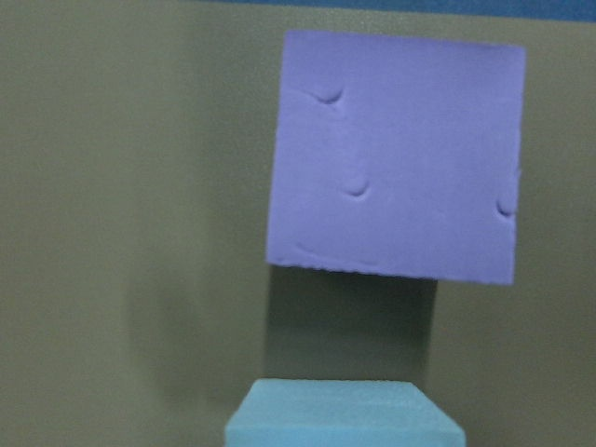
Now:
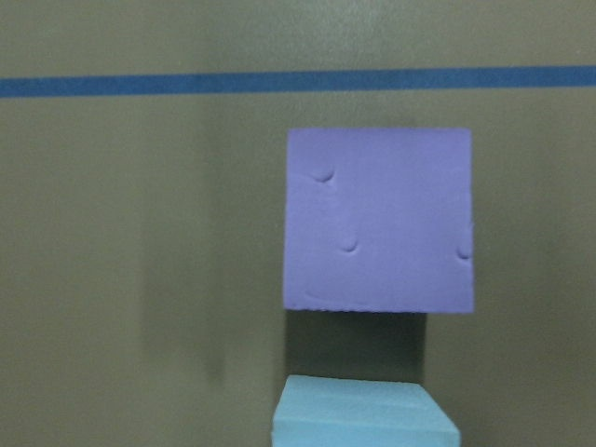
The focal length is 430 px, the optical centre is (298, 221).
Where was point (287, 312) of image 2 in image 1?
[271, 274]
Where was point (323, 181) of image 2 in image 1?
[328, 101]
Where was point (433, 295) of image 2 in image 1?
[460, 259]
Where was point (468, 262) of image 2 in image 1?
[511, 219]
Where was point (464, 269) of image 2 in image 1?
[504, 228]
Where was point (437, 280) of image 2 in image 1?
[466, 240]
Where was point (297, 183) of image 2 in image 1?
[294, 102]
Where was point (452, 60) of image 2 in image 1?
out of view
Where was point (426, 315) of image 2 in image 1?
[434, 285]
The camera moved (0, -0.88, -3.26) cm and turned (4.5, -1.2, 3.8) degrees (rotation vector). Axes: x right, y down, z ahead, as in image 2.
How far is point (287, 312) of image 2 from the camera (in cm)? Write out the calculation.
Same point in image 1: (271, 274)
Lens distortion: small
Without the rotation = (271, 274) rotated by (-4.5, 1.2, -3.8) degrees = (284, 310)
Parallax in x = 284 − 287 = -3 px, too small to triangulate
Depth ≈ 19.8 cm
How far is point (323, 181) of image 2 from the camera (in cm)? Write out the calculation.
Same point in image 1: (328, 101)
Lens distortion: small
Without the rotation = (328, 101) rotated by (-4.5, 1.2, -3.8) degrees = (330, 135)
Parallax in y = 135 − 181 = -46 px
Pixels from centre = 135 − 221 = -86 px
Depth = (focal length × move down − pixels from centre × move ahead) / parallax = (430 × (-0.88) − (-86) × (-3.26)) / (-46) = (-378.4 − 280.36) / (-46) = -658.76 / (-46) = 14.3 cm
